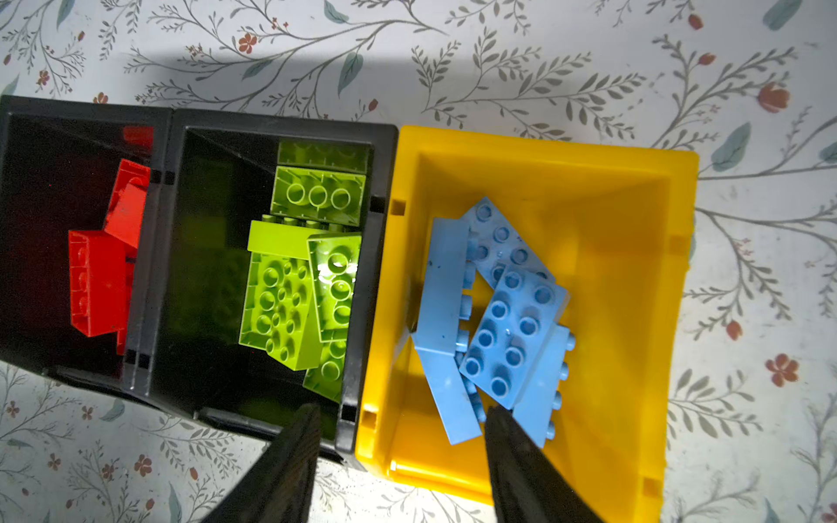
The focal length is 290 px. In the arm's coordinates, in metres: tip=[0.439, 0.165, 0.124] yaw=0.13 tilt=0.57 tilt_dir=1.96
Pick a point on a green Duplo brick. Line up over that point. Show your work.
Green Duplo brick: at (301, 153)
Spot straight below the gripper: (428, 362)
Gap right in the image: about -0.071 m
Gap up in the image: about 0.110 m
Image right, in the arm's axes = (cos(yaw), sin(yaw)) = (cos(0.13), sin(0.13)) = (0.992, 0.130)
Image up, in the arm's axes = (-sin(yaw), cos(yaw)) = (-0.130, 0.992)
Move = gap right * image right + gap up * image up = -0.071 * (0.992, 0.130) + 0.110 * (-0.130, 0.992) = (-0.085, 0.100) m
Goal = tip + move = (0.439, 0.165) + (-0.085, 0.100) = (0.354, 0.265) m
Length of the move = sqrt((-0.085)^2 + 0.100^2) = 0.131 m
Lined up already (within 0.02 m)? 0.131 >= 0.02, so no
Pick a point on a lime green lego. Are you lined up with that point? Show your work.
Lime green lego: at (332, 249)
Spot straight below the gripper: (428, 362)
Gap right in the image: about -0.058 m
Gap up in the image: about 0.061 m
Image right, in the arm's axes = (cos(yaw), sin(yaw)) = (cos(0.13), sin(0.13)) = (0.992, 0.130)
Image up, in the arm's axes = (-sin(yaw), cos(yaw)) = (-0.130, 0.992)
Move = gap right * image right + gap up * image up = -0.058 * (0.992, 0.130) + 0.061 * (-0.130, 0.992) = (-0.065, 0.053) m
Goal = tip + move = (0.439, 0.165) + (-0.065, 0.053) = (0.374, 0.218) m
Length of the move = sqrt((-0.065)^2 + 0.053^2) = 0.084 m
Lined up (within 0.02 m)? 0.084 >= 0.02, so no
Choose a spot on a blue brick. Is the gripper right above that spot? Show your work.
Blue brick: at (501, 251)
Spot straight below the gripper: (428, 362)
Gap right in the image: about 0.042 m
Gap up in the image: about 0.061 m
Image right, in the arm's axes = (cos(yaw), sin(yaw)) = (cos(0.13), sin(0.13)) = (0.992, 0.130)
Image up, in the arm's axes = (-sin(yaw), cos(yaw)) = (-0.130, 0.992)
Move = gap right * image right + gap up * image up = 0.042 * (0.992, 0.130) + 0.061 * (-0.130, 0.992) = (0.034, 0.066) m
Goal = tip + move = (0.439, 0.165) + (0.034, 0.066) = (0.473, 0.231) m
Length of the move = sqrt(0.034^2 + 0.066^2) = 0.074 m
Lined up (within 0.02 m)? 0.074 >= 0.02, so no
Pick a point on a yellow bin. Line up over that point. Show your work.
Yellow bin: at (600, 231)
Spot straight below the gripper: (428, 362)
Gap right in the image: about 0.095 m
Gap up in the image: about 0.071 m
Image right, in the arm's axes = (cos(yaw), sin(yaw)) = (cos(0.13), sin(0.13)) = (0.992, 0.130)
Image up, in the arm's axes = (-sin(yaw), cos(yaw)) = (-0.130, 0.992)
Move = gap right * image right + gap up * image up = 0.095 * (0.992, 0.130) + 0.071 * (-0.130, 0.992) = (0.085, 0.083) m
Goal = tip + move = (0.439, 0.165) + (0.085, 0.083) = (0.524, 0.248) m
Length of the move = sqrt(0.085^2 + 0.083^2) = 0.119 m
Lined up already (within 0.02 m)? 0.119 >= 0.02, so no
